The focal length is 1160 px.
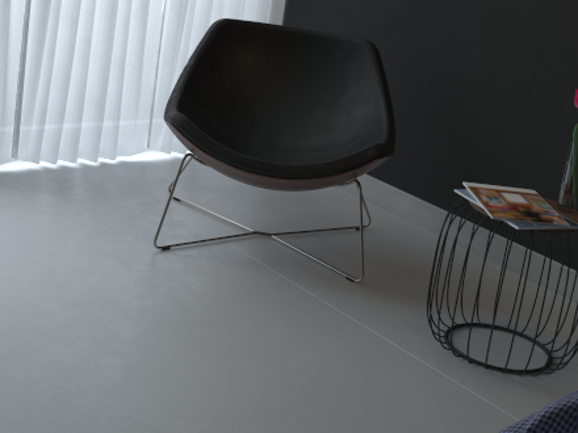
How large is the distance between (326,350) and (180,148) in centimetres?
176

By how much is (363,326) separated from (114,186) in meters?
1.29

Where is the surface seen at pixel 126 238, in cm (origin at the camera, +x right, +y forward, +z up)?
(-54, 387, -7)

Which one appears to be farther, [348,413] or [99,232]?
[99,232]

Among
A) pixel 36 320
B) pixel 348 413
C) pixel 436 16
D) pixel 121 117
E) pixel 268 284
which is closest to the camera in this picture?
pixel 348 413

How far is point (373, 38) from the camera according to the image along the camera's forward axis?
14.9ft

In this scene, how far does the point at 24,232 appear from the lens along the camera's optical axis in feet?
12.4

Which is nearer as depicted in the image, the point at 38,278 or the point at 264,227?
the point at 38,278

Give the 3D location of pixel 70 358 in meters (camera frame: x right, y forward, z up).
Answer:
(-0.56, 3.00, -0.37)

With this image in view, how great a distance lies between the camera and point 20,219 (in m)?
3.87

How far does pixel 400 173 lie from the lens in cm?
453

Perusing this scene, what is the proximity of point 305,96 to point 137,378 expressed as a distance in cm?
157

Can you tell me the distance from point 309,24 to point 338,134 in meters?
0.92

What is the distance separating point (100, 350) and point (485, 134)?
1.76 meters

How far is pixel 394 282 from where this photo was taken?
12.7 feet

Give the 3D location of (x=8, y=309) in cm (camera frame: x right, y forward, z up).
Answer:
(-78, 321, -26)

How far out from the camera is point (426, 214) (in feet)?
14.5

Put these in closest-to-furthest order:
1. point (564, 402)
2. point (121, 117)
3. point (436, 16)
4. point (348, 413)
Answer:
point (564, 402) → point (348, 413) → point (436, 16) → point (121, 117)

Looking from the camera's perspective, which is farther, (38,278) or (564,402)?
(38,278)

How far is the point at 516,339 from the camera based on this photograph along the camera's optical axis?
3.59 metres

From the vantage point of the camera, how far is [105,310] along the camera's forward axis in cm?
331

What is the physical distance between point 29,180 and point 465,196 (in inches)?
67.9

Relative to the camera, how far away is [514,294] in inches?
155
